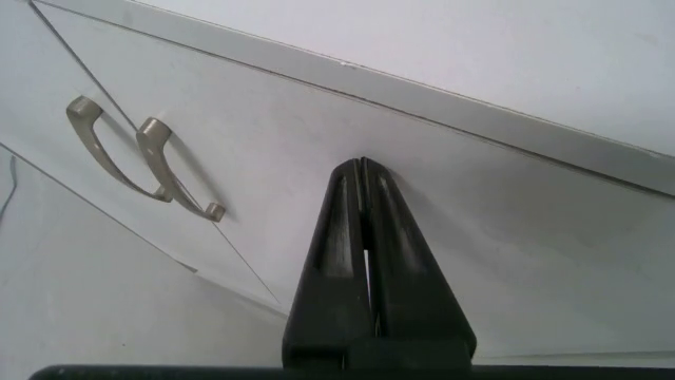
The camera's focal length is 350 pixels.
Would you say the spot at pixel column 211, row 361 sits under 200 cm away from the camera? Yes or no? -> yes
